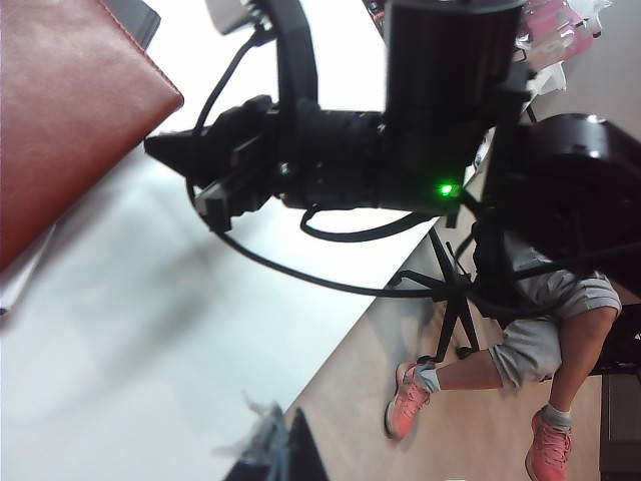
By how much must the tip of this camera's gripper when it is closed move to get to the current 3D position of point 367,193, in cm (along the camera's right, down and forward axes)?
(3.0, -6.5, 15.6)

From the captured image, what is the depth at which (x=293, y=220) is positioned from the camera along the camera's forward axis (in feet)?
1.443

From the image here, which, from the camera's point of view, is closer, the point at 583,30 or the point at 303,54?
the point at 303,54

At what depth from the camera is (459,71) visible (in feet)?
0.657

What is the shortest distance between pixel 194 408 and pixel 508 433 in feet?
8.266

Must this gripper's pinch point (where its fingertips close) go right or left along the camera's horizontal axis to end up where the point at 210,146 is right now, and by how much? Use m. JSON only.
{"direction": "left", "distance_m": 0.060}

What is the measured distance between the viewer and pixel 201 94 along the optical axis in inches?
15.46

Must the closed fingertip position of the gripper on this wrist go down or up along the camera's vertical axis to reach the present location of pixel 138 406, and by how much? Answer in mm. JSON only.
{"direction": "down", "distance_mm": 64}

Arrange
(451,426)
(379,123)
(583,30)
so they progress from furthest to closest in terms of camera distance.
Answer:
(451,426) → (583,30) → (379,123)

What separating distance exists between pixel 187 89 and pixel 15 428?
0.273m

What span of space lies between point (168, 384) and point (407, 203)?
0.195m

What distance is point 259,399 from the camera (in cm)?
35.4

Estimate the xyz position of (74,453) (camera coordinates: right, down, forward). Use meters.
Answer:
(-0.139, 0.116, 0.250)

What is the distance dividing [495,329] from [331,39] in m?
2.230

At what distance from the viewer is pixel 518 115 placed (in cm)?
21.0

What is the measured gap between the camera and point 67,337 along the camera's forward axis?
0.263 m

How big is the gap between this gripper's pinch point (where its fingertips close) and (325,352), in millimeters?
337

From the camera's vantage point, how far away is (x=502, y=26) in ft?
0.625

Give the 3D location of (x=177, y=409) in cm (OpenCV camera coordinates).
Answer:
(-10.0, 11.1, 30.2)

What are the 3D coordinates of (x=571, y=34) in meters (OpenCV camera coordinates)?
(0.592, -0.507, 1.116)

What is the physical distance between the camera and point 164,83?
0.305 m

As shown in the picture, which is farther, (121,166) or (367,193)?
(121,166)

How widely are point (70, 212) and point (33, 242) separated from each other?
0.152ft

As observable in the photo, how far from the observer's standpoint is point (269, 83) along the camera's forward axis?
0.469m

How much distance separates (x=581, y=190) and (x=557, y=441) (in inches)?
61.46

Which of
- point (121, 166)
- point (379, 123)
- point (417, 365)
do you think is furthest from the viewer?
point (417, 365)

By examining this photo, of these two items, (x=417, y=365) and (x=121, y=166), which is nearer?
(x=121, y=166)
